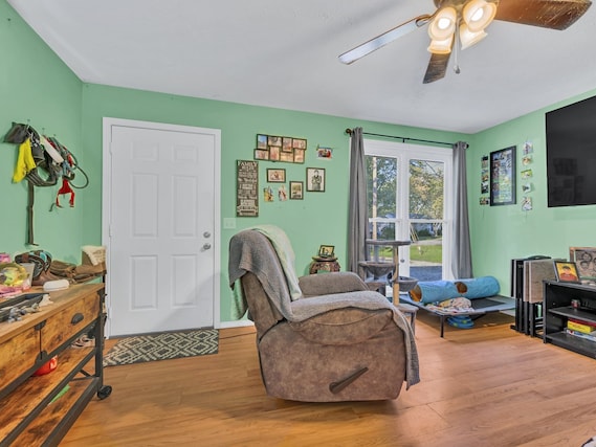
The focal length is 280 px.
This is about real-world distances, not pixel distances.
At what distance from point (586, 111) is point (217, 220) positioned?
136 inches

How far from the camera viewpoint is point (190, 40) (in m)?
1.96

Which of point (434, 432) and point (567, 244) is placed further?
point (567, 244)

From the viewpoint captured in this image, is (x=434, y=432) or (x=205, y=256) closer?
(x=434, y=432)

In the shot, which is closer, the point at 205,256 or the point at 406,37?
the point at 406,37

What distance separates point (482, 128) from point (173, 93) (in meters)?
3.72

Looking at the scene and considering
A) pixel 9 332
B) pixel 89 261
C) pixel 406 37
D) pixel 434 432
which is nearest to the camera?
pixel 9 332

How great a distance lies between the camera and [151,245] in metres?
2.69

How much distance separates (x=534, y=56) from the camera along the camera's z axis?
81.6 inches

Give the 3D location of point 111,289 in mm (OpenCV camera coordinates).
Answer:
(-1712, 605, 2590)

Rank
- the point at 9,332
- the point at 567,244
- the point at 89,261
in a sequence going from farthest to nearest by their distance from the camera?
1. the point at 567,244
2. the point at 89,261
3. the point at 9,332

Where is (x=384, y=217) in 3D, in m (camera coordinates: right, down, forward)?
(1.11, -0.08, 3.54)

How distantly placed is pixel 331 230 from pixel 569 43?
2.40 m

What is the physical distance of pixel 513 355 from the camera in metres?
2.25

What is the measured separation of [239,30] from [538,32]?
197 centimetres

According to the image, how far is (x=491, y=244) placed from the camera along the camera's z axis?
3.57 m

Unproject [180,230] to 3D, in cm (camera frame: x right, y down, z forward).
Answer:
(-115, 7, 276)

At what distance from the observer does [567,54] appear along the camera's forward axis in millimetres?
2051

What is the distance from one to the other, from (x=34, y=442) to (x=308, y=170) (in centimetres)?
276

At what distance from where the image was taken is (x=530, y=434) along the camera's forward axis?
137 centimetres

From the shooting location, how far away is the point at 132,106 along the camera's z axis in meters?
2.65

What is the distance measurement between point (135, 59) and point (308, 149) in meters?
1.73

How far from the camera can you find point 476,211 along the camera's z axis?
12.4 feet
